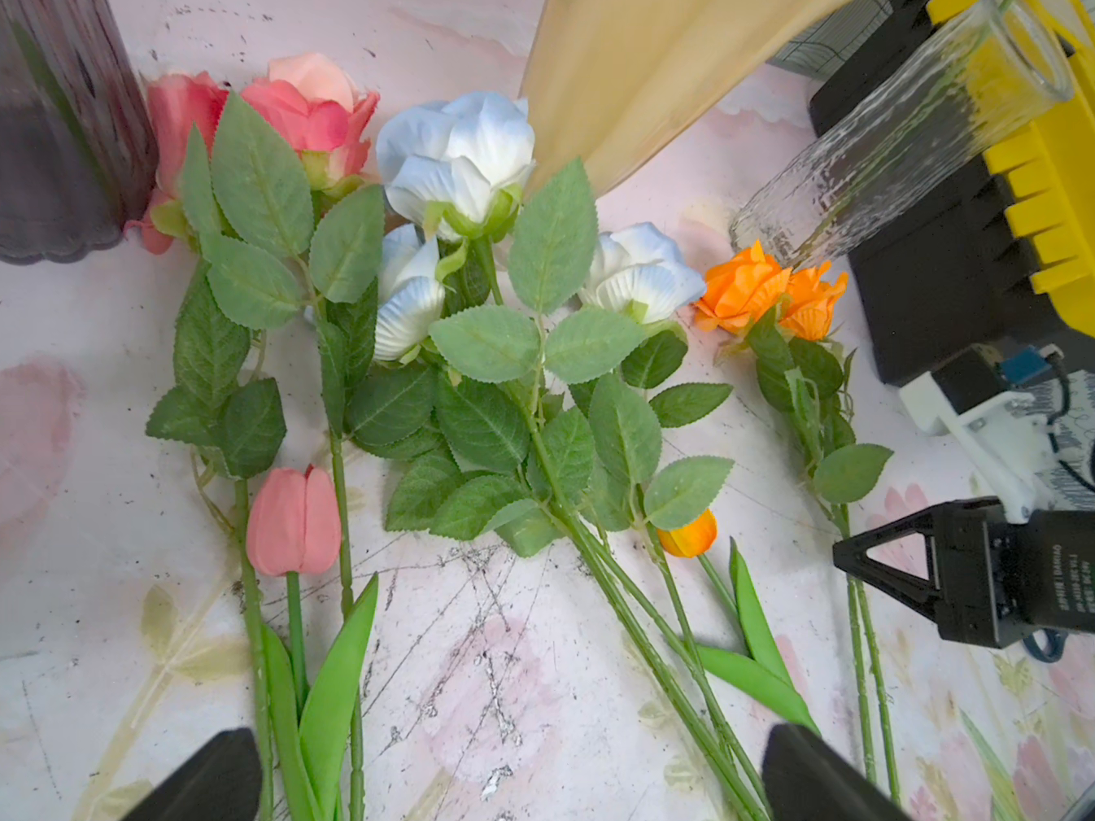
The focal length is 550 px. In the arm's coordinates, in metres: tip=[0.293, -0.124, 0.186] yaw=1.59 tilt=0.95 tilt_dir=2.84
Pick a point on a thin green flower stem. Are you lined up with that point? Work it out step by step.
Thin green flower stem: at (242, 504)
Where the gripper would land if lowered straight down: (358, 730)
Gap right in the image ≈ -0.059 m
Gap up in the image ≈ 0.082 m
Image right, in the arm's axes = (cos(yaw), sin(yaw)) = (cos(1.59), sin(1.59)) = (-0.019, 1.000)
Image up, in the arm's axes = (-sin(yaw), cos(yaw)) = (-1.000, -0.019)
Move = gap right * image right + gap up * image up = -0.059 * (-0.019, 1.000) + 0.082 * (-1.000, -0.019) = (-0.081, -0.061) m
New position = tip + move = (0.293, -0.124) + (-0.081, -0.061) = (0.212, -0.185) m
Distance to move = sqrt((-0.081)^2 + (-0.061)^2) = 0.101 m
Lined up (within 0.02 m)? 0.101 >= 0.02, so no
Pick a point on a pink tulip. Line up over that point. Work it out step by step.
Pink tulip: at (296, 521)
Where the gripper would land if lowered straight down: (358, 730)
Gap right in the image ≈ -0.038 m
Gap up in the image ≈ 0.072 m
Image right, in the arm's axes = (cos(yaw), sin(yaw)) = (cos(1.59), sin(1.59)) = (-0.019, 1.000)
Image up, in the arm's axes = (-sin(yaw), cos(yaw)) = (-1.000, -0.019)
Move = gap right * image right + gap up * image up = -0.038 * (-0.019, 1.000) + 0.072 * (-1.000, -0.019) = (-0.071, -0.039) m
New position = tip + move = (0.293, -0.124) + (-0.071, -0.039) = (0.222, -0.163) m
Distance to move = sqrt((-0.071)^2 + (-0.039)^2) = 0.081 m
Lined up already (within 0.02 m)? 0.081 >= 0.02, so no
